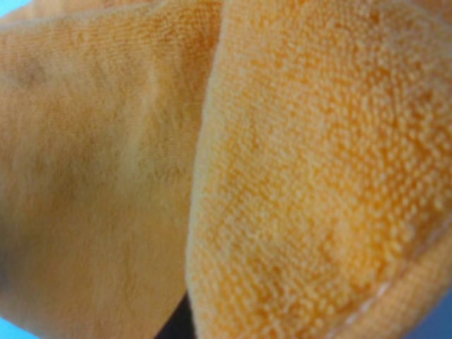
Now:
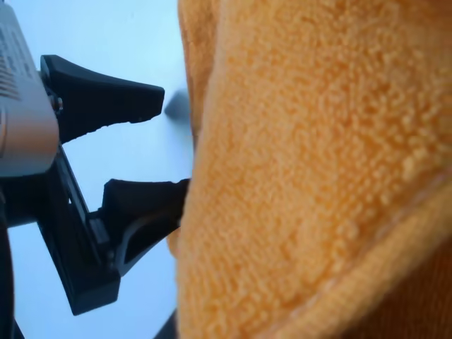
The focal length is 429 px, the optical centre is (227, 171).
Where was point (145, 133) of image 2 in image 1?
out of view
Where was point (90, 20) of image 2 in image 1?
out of view
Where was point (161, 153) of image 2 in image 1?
out of view
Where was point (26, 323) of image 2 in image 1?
out of view
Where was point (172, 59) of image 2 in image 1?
out of view
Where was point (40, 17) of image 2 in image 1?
out of view
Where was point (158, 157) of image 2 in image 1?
out of view
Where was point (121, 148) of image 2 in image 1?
out of view
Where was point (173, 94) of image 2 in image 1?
out of view
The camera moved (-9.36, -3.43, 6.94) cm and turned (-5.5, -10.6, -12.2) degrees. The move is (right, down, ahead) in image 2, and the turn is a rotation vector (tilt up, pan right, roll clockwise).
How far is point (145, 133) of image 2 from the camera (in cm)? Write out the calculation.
In image 1: out of view, so can't triangulate
Depth by eye ≈ 28.7 cm
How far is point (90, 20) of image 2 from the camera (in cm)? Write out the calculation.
In image 1: out of view, so can't triangulate
Depth by eye ≈ 32.4 cm
